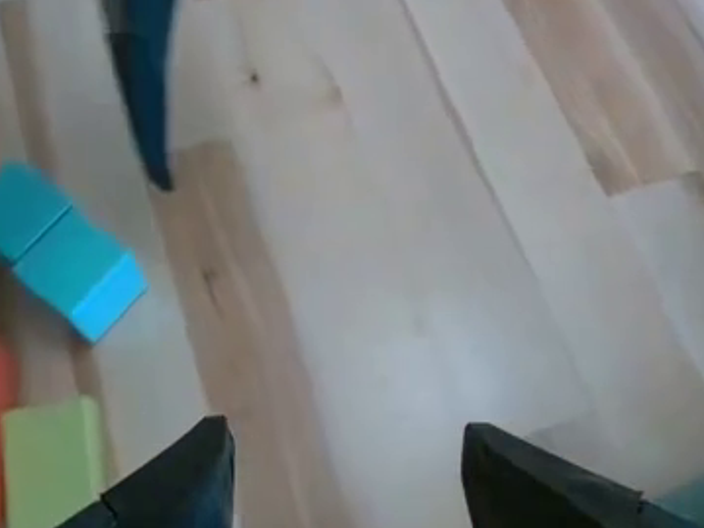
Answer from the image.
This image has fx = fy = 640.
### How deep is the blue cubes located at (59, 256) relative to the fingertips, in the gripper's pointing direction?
11.3 cm

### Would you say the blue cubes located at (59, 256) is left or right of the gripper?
left

